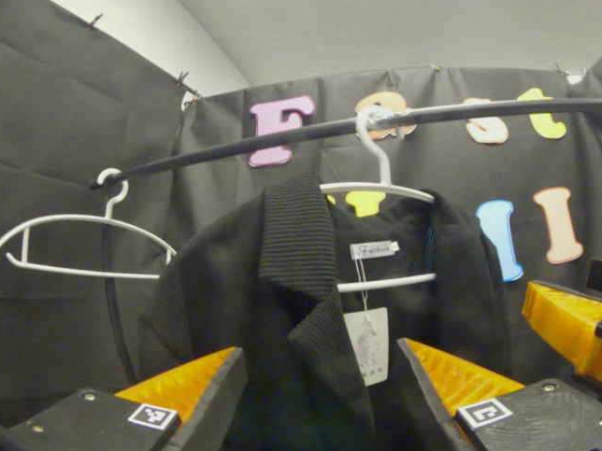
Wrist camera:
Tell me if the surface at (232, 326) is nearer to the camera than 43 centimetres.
Yes
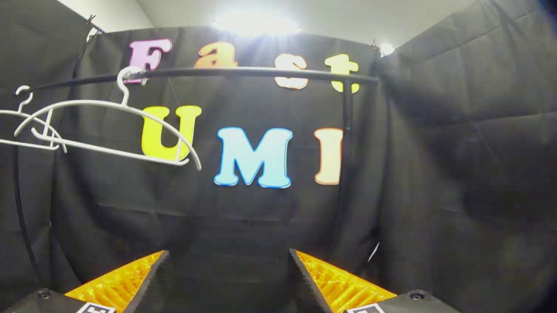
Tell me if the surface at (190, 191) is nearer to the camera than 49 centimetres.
No
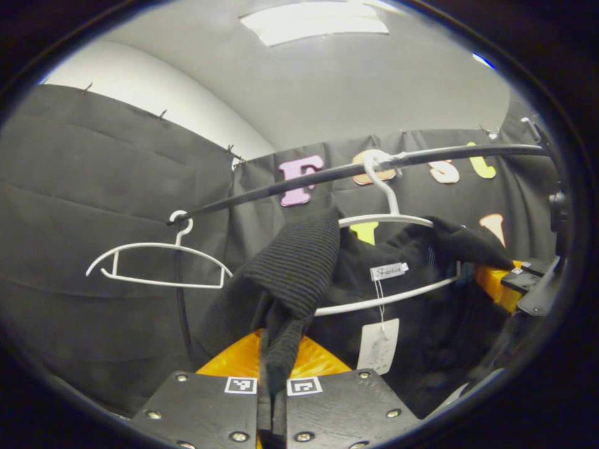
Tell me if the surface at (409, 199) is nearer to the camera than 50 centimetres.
No
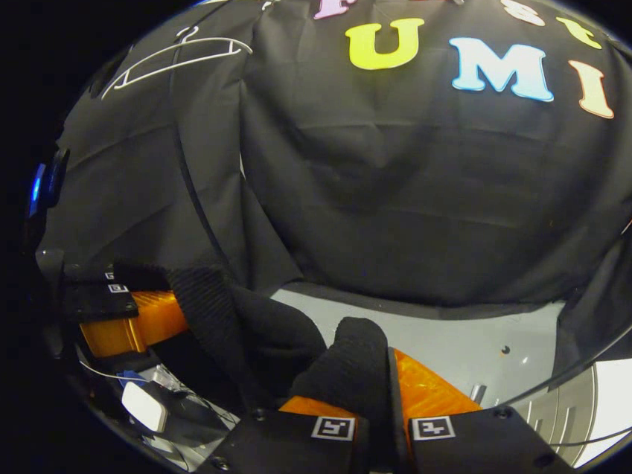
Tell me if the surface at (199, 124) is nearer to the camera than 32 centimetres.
No
